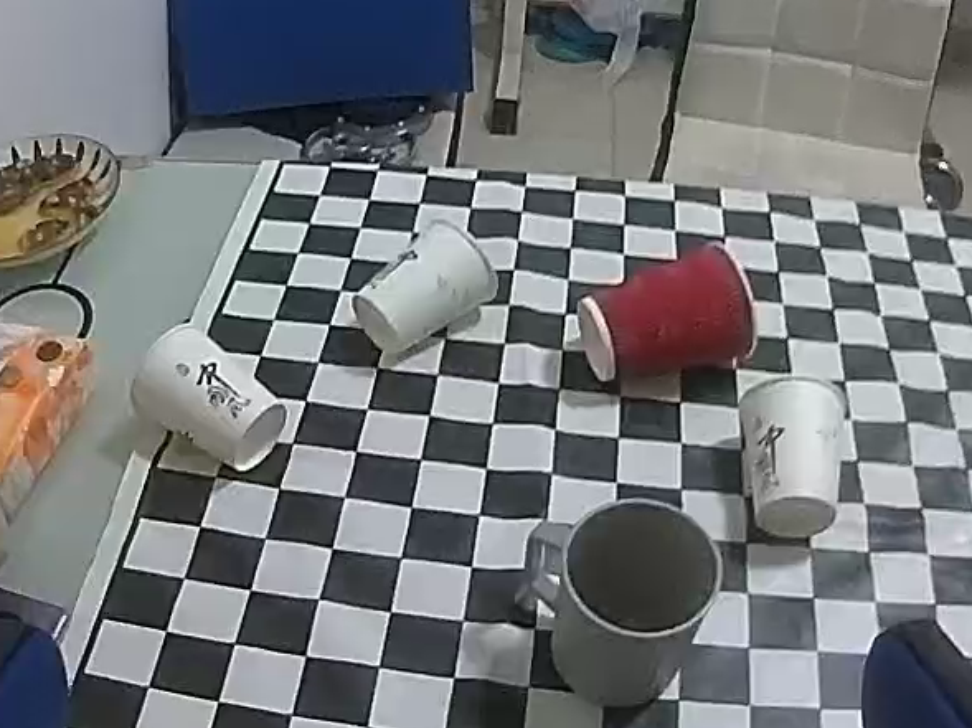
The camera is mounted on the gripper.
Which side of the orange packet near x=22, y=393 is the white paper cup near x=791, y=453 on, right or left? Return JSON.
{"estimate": "right"}

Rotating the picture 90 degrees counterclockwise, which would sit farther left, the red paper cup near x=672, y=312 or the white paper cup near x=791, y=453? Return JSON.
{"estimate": "the red paper cup"}

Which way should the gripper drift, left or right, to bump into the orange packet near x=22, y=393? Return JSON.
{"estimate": "left"}

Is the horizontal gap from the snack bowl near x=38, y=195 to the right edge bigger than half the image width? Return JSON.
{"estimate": "yes"}

